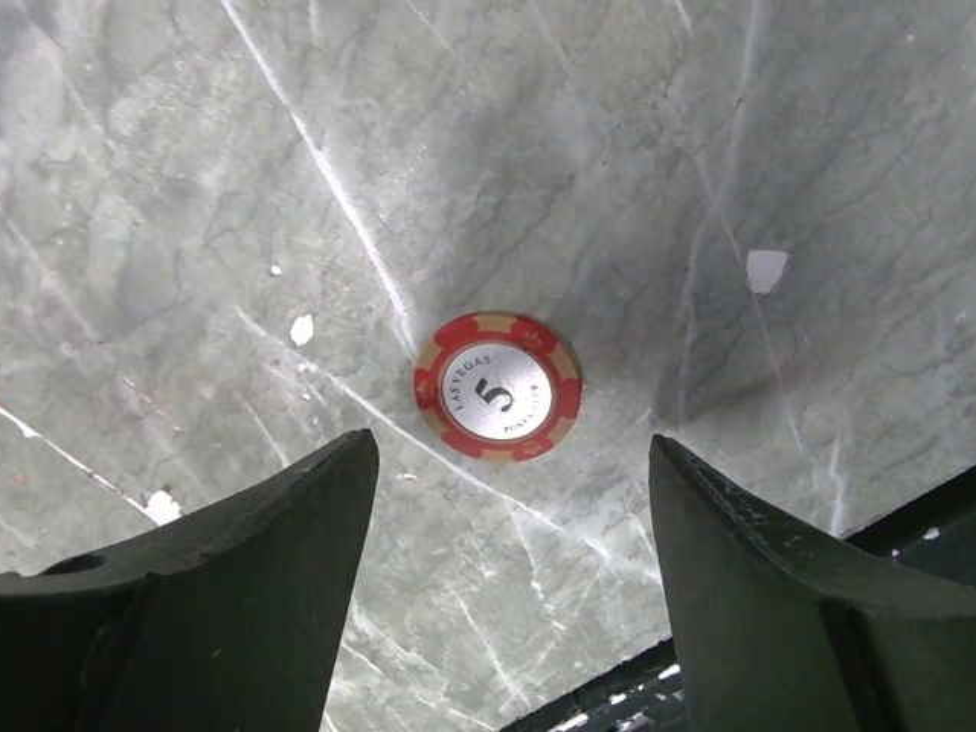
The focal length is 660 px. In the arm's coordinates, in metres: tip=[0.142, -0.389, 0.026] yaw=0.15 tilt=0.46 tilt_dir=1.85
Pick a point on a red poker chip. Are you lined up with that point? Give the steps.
Red poker chip: pixel (496, 380)
Going straight down, the gripper lands at: (515, 420)
Offset right in the image ~ -0.004 m
Offset up in the image ~ 0.011 m
Image right, in the arm's axes = (cos(yaw), sin(yaw)) = (cos(0.15), sin(0.15)) = (0.989, 0.149)
Image up, in the arm's axes = (-sin(yaw), cos(yaw)) = (-0.149, 0.989)
Move = offset right * image right + offset up * image up = -0.004 * (0.989, 0.149) + 0.011 * (-0.149, 0.989) = (-0.006, 0.010) m
Goal = tip + move = (0.142, -0.389) + (-0.006, 0.010) = (0.136, -0.379) m
Distance to move = sqrt((-0.006)**2 + 0.010**2) = 0.012 m
Lined up (within 0.02 m)? 0.012 < 0.02, so yes
